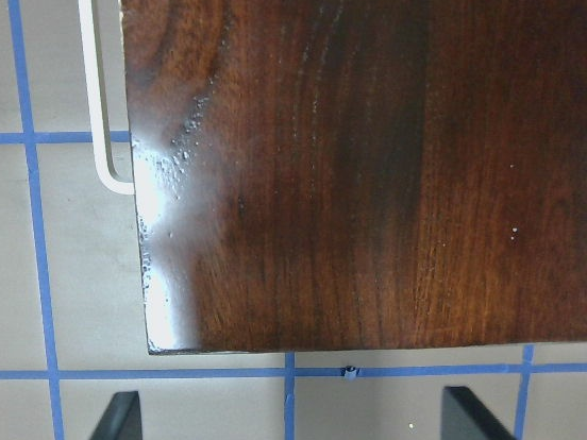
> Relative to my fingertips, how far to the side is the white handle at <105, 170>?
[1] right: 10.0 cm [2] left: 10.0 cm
2
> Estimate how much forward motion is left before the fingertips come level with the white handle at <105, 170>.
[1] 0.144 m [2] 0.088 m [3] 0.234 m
1
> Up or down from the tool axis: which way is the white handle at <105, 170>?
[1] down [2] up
2
